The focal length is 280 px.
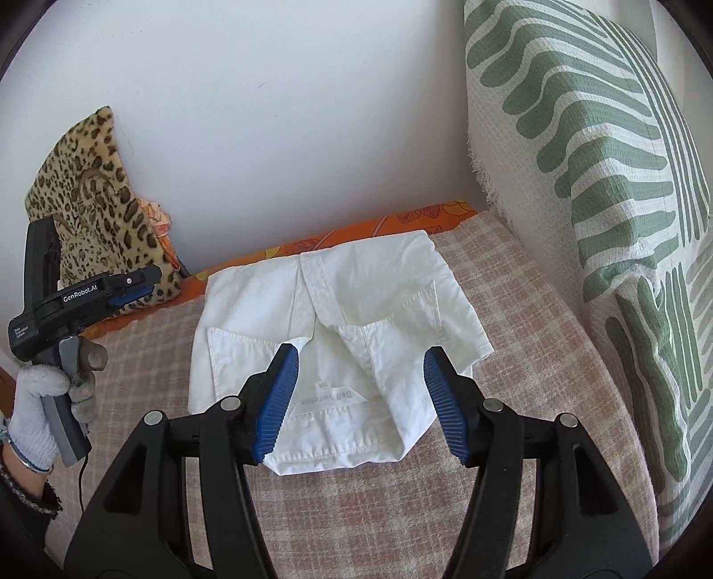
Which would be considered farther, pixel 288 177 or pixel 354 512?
pixel 288 177

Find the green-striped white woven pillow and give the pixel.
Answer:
[602,201]

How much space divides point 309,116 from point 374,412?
16.68 inches

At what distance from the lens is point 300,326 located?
10.61 inches

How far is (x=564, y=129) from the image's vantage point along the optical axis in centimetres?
24.2

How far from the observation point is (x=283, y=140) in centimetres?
41.2

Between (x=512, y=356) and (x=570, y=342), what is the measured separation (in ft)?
0.21

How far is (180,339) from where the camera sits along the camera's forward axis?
0.30m

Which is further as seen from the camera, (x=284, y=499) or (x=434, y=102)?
(x=434, y=102)

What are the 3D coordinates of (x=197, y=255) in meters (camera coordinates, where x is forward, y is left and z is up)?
(0.510, 0.336, 0.057)

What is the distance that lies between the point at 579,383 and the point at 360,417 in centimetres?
19.5

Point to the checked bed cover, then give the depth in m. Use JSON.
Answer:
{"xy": [513, 356], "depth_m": 0.204}

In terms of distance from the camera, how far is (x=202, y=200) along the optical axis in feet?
1.48

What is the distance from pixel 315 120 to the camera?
0.39 metres

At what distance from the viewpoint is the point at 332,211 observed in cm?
50.9

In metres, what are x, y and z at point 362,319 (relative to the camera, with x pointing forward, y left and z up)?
(0.260, -0.005, -0.035)

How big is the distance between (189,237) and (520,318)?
57.2 cm

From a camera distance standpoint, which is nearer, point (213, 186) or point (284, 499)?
point (284, 499)

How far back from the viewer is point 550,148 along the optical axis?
0.26 m

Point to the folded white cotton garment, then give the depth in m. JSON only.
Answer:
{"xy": [357, 290], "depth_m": 0.285}

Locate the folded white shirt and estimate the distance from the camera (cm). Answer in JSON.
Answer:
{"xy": [339, 321], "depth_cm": 26.4}
